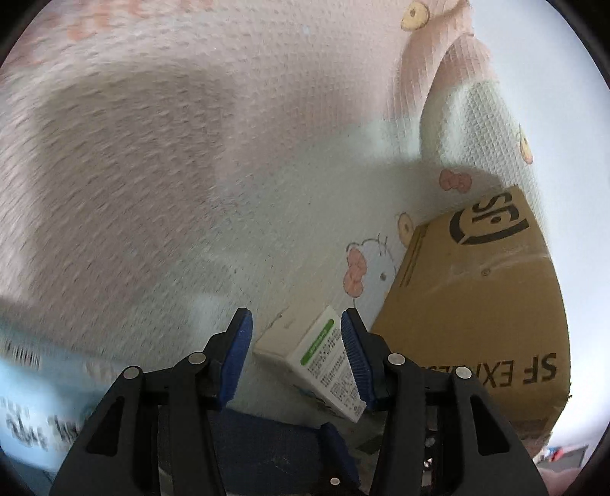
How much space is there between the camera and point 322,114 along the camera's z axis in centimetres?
17.6

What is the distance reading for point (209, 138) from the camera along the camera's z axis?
0.352 feet

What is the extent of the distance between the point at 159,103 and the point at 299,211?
0.14 m

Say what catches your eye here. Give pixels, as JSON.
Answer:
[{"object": "blurred blue packet", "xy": [34, 412]}, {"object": "carton", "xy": [324, 363]}, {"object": "cardboard box", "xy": [476, 305]}]

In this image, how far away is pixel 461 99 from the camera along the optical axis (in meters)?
0.20

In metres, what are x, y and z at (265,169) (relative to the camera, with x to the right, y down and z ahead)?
(-0.028, -0.061, 0.162)

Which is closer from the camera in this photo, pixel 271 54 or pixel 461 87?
pixel 271 54

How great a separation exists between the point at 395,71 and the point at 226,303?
306 mm

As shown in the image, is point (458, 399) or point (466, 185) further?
point (466, 185)

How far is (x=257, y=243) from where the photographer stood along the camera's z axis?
166mm

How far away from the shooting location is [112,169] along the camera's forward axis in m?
0.07

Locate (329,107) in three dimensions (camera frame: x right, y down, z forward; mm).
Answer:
(23, -128, 176)

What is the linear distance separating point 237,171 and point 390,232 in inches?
8.30

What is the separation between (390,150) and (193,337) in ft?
1.02

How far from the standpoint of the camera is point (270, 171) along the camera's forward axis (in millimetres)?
167

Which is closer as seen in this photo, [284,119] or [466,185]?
[284,119]

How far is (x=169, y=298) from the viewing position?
0.12 m

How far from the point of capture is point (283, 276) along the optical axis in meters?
0.18
